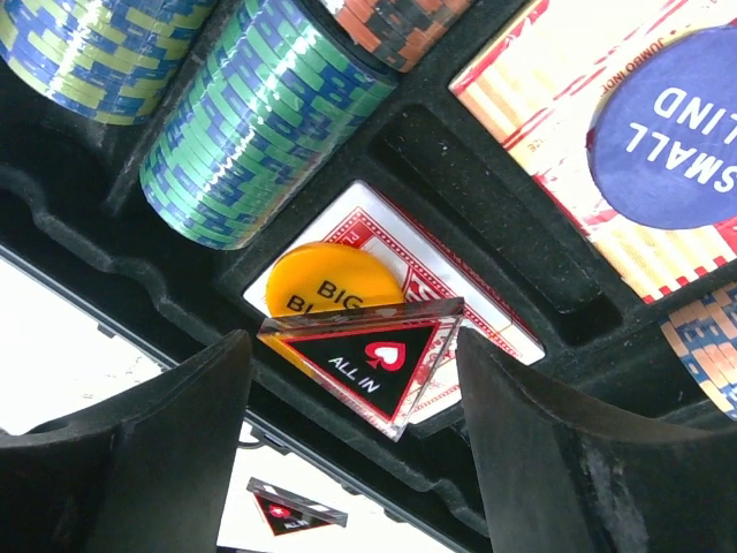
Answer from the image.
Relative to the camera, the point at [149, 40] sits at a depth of 4.1 inches.
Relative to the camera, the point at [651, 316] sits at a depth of 5.6 inches.
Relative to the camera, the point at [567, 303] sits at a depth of 6.4 inches.
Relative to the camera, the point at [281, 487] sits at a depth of 11.6 inches.
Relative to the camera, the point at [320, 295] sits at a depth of 6.0 inches.
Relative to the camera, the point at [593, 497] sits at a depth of 2.3 inches.
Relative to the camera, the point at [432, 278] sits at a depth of 5.8 inches.
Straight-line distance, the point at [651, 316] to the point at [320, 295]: 4.2 inches.
